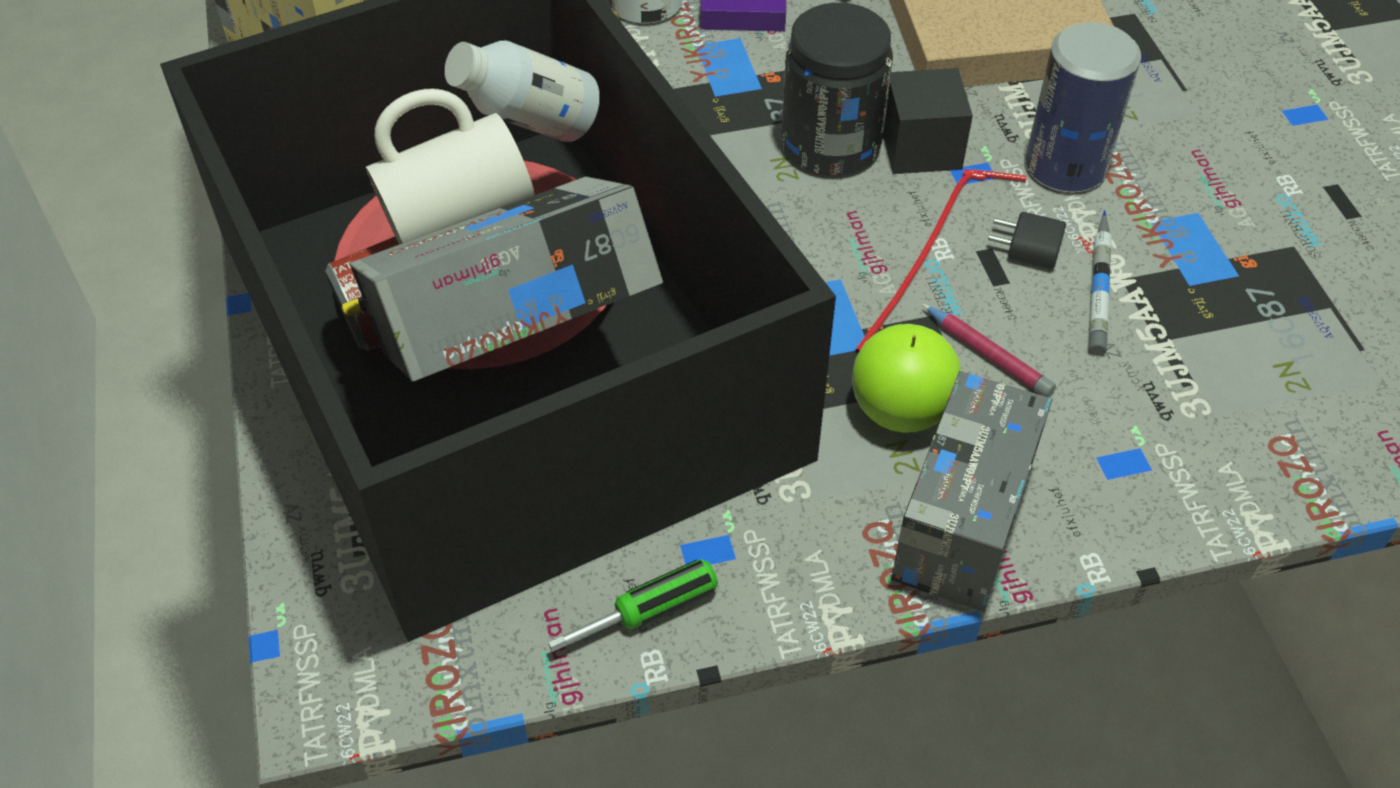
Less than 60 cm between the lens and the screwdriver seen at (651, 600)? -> no
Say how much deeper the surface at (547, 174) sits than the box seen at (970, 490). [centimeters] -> 25.2
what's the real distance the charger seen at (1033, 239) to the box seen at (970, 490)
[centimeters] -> 28.5
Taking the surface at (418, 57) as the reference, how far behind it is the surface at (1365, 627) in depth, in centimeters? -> 49.3
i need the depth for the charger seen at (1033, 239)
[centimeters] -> 111.4
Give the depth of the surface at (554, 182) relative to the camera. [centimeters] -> 115.5
